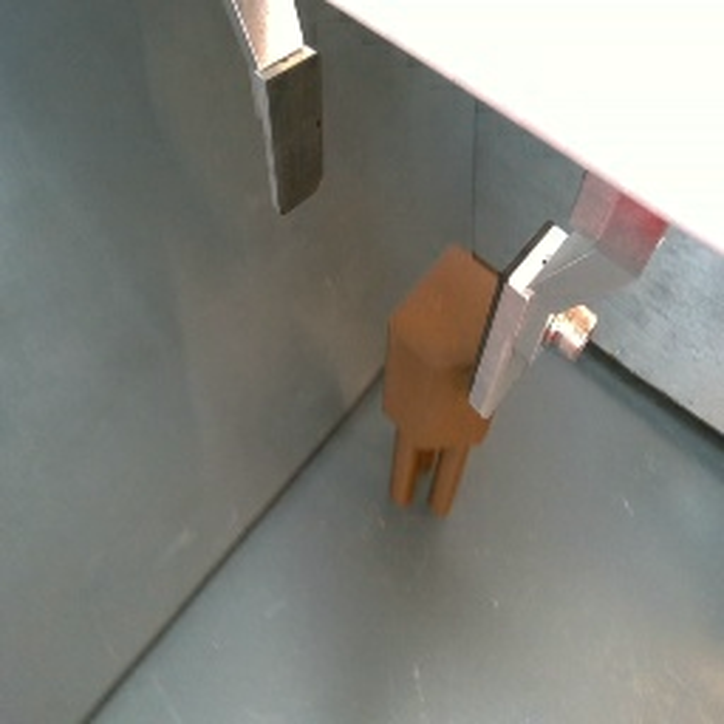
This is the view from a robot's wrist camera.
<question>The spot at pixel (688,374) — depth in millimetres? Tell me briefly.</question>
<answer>About 236 mm.</answer>
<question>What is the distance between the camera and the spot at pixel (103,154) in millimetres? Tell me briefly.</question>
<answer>Its depth is about 175 mm.</answer>
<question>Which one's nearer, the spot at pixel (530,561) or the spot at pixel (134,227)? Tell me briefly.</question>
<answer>It looks like the spot at pixel (134,227) is nearer.</answer>
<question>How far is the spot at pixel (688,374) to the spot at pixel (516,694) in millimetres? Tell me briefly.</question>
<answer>Straight line: 159 mm.</answer>
